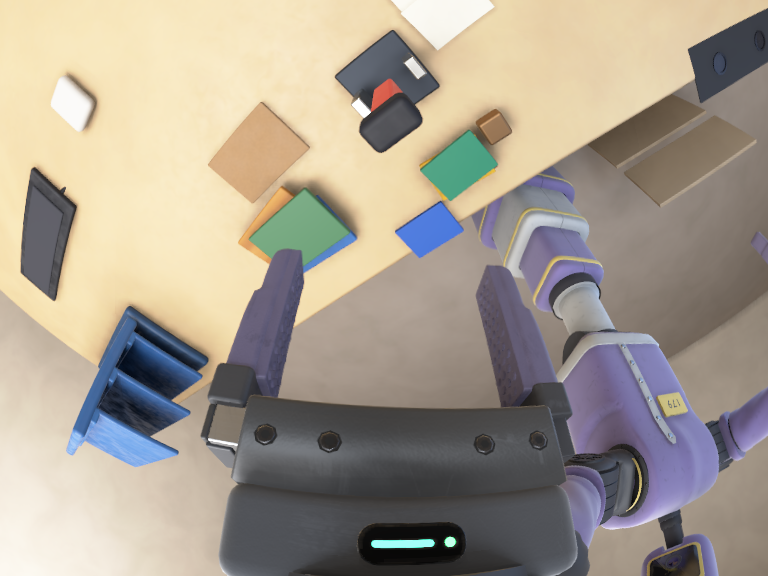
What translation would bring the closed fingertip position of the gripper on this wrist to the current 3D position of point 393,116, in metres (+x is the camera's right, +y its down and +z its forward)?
(0.005, -0.143, 0.142)

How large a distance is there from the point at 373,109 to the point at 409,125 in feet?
0.19

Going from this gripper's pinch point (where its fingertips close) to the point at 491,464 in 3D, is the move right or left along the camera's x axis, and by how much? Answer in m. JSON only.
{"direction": "right", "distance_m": 0.018}

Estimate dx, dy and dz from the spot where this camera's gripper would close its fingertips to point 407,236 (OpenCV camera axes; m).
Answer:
(0.046, -0.104, 0.594)

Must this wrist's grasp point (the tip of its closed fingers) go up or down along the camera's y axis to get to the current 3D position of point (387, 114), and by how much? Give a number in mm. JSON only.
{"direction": "up", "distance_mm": 145}

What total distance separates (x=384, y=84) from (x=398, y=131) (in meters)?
0.16

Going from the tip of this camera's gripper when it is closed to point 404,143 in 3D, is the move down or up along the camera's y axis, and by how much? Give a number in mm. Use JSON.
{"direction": "up", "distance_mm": 261}

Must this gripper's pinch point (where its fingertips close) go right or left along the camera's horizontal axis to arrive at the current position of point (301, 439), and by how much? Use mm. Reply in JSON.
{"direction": "left", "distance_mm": 20}

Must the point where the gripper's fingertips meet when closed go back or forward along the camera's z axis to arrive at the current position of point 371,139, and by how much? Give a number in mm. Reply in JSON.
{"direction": "forward", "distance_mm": 157}

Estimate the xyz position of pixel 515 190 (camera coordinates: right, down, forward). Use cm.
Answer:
(34.5, -25.6, 83.0)

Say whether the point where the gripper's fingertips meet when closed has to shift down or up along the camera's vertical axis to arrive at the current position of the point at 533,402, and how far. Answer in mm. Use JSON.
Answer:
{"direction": "down", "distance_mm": 37}

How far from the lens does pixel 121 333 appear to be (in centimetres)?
81.8

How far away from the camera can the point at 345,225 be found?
0.67 metres

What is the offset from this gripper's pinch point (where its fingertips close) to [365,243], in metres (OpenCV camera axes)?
(-0.044, -0.092, 0.619)

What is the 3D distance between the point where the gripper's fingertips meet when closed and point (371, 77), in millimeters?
504

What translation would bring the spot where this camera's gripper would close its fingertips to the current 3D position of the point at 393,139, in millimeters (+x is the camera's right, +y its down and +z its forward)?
(5, -127, 157)

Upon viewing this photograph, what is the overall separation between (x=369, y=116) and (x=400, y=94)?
3.5 centimetres

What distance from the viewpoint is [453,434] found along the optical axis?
0.07m

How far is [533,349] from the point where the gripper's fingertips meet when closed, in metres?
0.06

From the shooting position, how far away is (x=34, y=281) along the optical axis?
0.78m
